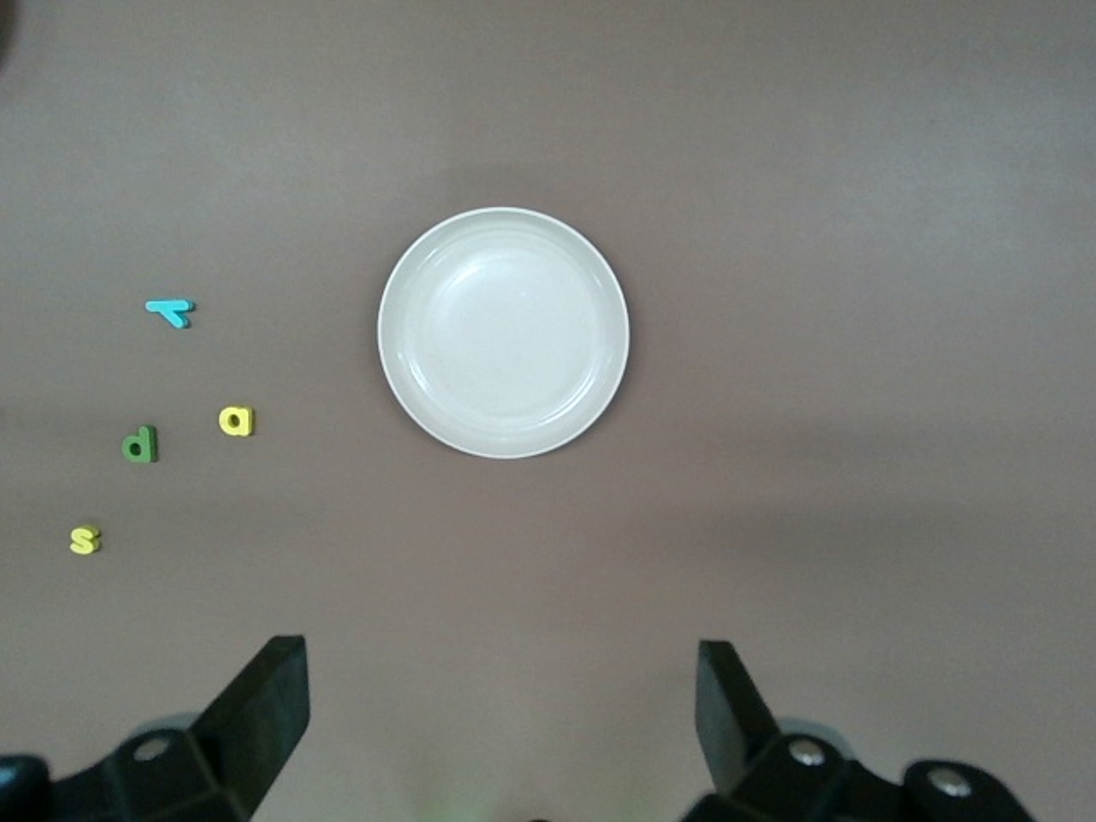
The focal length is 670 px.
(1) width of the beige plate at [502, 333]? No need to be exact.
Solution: About 20 cm across.
